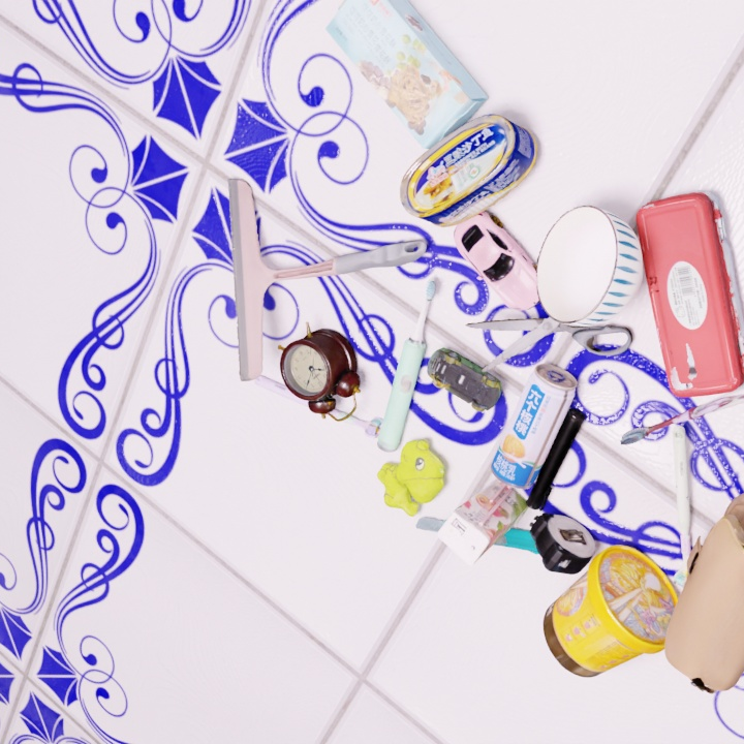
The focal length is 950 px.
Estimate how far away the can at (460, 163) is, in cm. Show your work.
Endpoints: (410, 213), (525, 128)
Actual size: about 14.8 cm
Size in the image = sqrt((525 - 410)^2 + (213 - 128)^2) = 143 px
Depth = focal length * actual size / size in the image = 950 * 14.8 / 143 = 98.3 cm
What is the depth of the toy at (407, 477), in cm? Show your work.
Endpoints: (436, 453), (386, 504)
Actual size: about 8.7 cm
Size in the image = sqrt((436 - 386)^2 + (504 - 453)^2) = 71 px
Depth = focal length * actual size / size in the image = 950 * 8.7 / 71 = 116.4 cm
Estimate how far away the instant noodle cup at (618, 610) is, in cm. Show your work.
Endpoints: (659, 567), (566, 670)
Actual size: about 15.1 cm
Size in the image = sqrt((659 - 566)^2 + (670 - 567)^2) = 139 px
Depth = focal length * actual size / size in the image = 950 * 15.1 / 139 = 103.2 cm
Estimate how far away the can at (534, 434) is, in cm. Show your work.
Endpoints: (561, 368), (507, 484)
Actual size: about 14.1 cm
Size in the image = sqrt((561 - 507)^2 + (484 - 368)^2) = 128 px
Depth = focal length * actual size / size in the image = 950 * 14.1 / 128 = 104.6 cm
